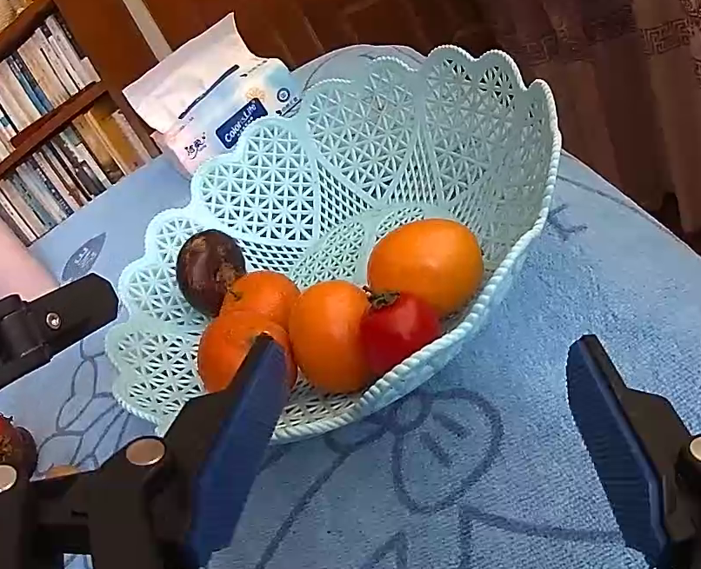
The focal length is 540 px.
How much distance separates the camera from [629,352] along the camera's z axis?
0.154m

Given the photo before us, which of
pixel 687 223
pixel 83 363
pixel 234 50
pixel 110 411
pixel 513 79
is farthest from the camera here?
pixel 687 223

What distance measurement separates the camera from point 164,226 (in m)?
0.276

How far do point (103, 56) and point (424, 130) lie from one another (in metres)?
1.092

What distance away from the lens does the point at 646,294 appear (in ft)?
0.540

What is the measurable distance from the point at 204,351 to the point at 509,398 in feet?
0.355

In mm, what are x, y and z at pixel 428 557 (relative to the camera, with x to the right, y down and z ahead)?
(20, 82, 143)

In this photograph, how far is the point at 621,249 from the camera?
0.185 metres

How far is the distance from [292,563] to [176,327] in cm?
12.8

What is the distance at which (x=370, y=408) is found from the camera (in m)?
0.143

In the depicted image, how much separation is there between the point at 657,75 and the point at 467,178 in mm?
712

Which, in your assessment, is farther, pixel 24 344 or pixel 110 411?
pixel 110 411

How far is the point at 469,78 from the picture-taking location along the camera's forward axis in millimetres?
235

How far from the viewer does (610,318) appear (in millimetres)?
167

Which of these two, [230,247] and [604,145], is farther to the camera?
[604,145]

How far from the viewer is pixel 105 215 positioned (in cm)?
51.7

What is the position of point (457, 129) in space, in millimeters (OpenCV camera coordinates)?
(51, -75, 247)

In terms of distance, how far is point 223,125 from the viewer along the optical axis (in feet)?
1.407

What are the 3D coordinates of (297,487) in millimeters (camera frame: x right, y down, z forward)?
(-21, 74, 185)

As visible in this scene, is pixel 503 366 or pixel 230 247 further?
pixel 230 247

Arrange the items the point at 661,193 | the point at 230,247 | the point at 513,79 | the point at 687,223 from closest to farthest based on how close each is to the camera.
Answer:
the point at 513,79 < the point at 230,247 < the point at 687,223 < the point at 661,193

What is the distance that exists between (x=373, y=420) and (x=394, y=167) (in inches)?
5.60

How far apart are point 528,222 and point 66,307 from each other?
0.529 ft
